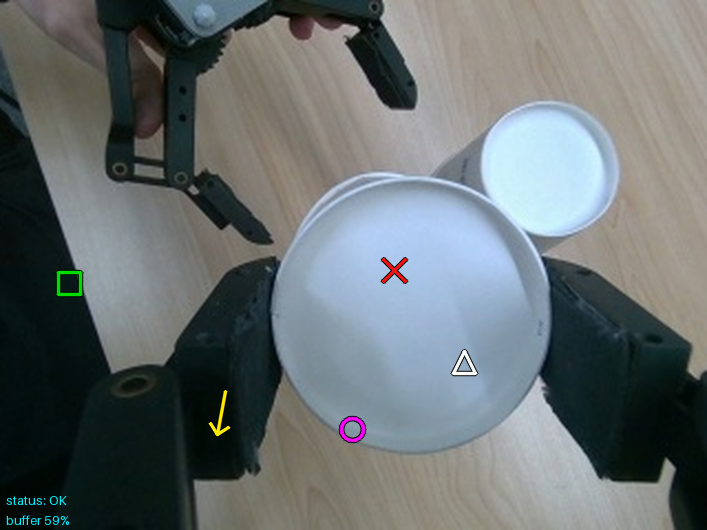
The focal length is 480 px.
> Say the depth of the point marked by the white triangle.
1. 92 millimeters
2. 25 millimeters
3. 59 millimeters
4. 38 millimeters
1
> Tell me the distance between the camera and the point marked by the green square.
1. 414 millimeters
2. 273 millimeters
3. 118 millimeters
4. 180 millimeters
1
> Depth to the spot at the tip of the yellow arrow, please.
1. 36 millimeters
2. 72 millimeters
2
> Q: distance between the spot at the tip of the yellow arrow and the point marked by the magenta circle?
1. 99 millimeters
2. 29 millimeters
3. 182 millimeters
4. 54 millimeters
2
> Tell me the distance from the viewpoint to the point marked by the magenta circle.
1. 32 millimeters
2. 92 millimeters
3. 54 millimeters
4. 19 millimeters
2
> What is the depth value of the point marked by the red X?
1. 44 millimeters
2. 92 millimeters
2
